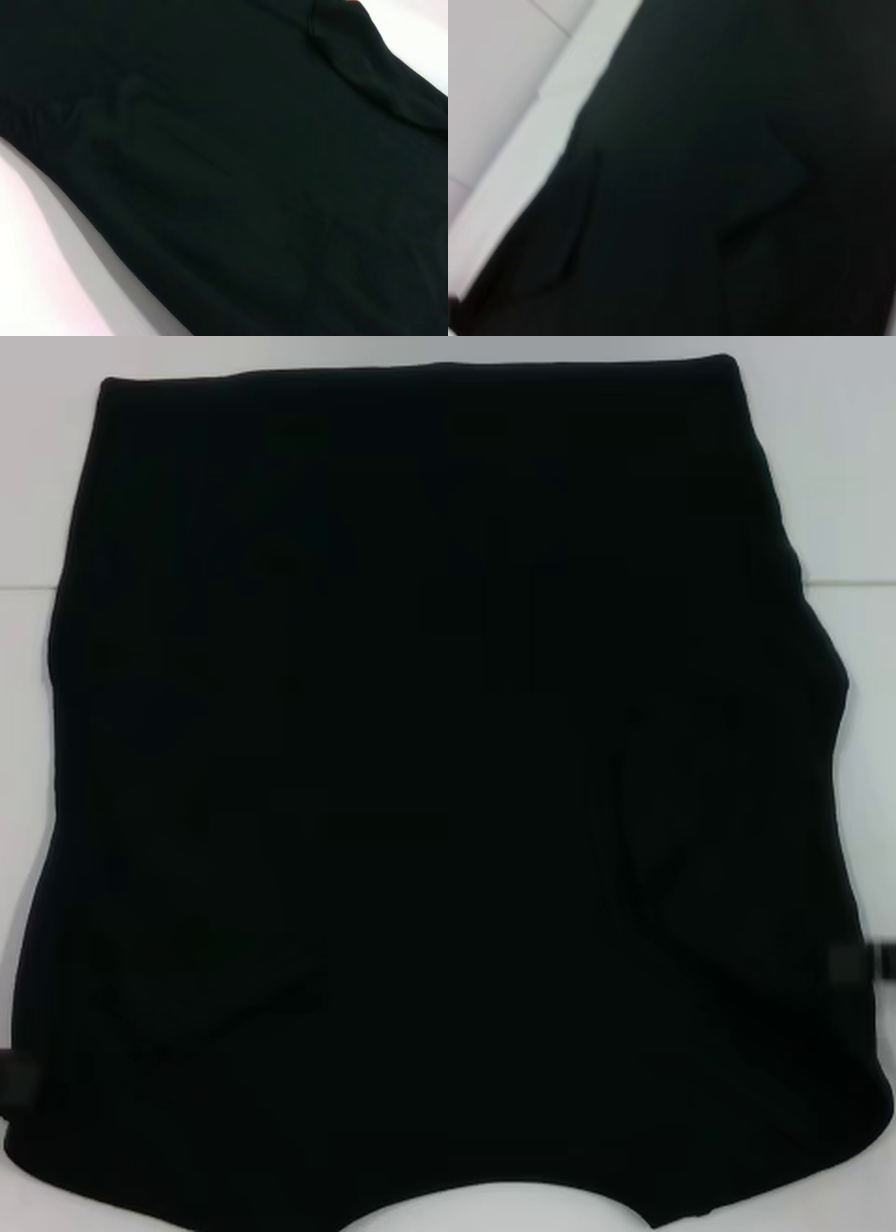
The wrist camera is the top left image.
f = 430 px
spatial distance the spot at pixel (186, 19) to the spot at pixel (375, 102) (inches)	8.2
the spot at pixel (46, 273) distance from viewpoint (inches)	8.2
range the spot at pixel (104, 176) to the spot at pixel (183, 89) (inches)	4.5
the spot at pixel (399, 200) z-depth (inches)	13.6
